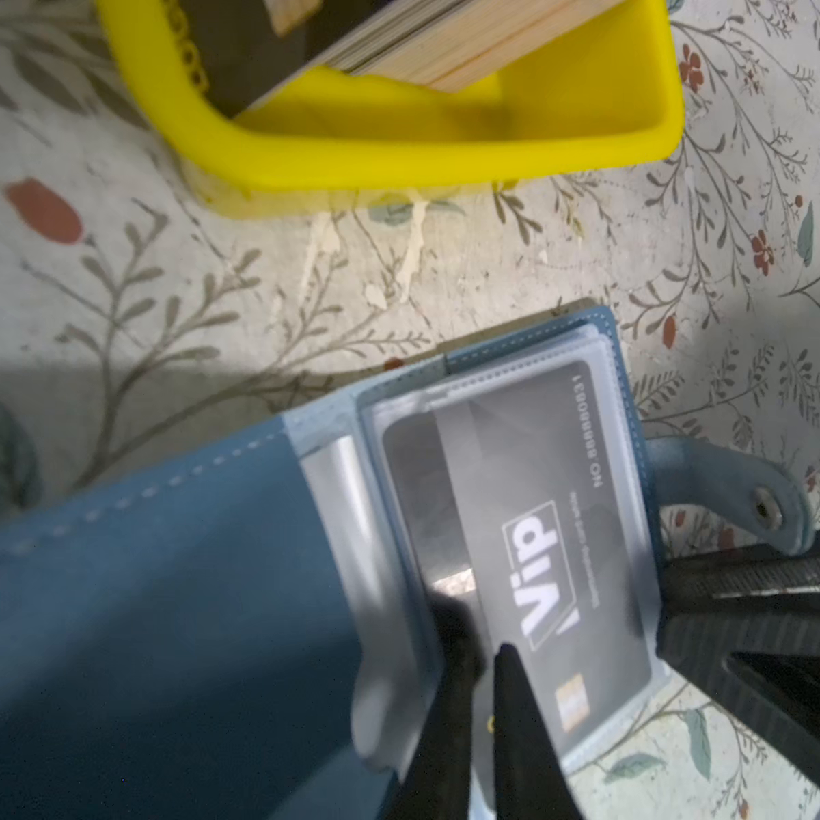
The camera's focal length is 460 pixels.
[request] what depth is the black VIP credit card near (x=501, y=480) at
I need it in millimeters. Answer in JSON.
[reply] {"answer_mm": 96}
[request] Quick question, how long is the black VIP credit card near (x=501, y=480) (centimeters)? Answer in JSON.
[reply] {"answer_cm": 8}
